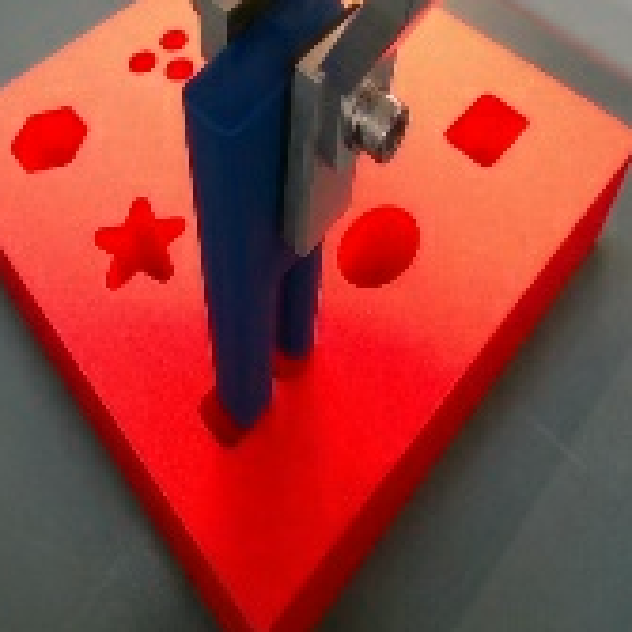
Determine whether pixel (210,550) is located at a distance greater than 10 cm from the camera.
yes
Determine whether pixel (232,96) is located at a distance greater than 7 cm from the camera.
yes
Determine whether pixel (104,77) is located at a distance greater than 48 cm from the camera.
no
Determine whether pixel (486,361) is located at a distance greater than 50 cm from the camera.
no
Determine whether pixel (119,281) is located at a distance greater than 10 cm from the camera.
yes
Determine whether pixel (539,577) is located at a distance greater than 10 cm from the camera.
yes
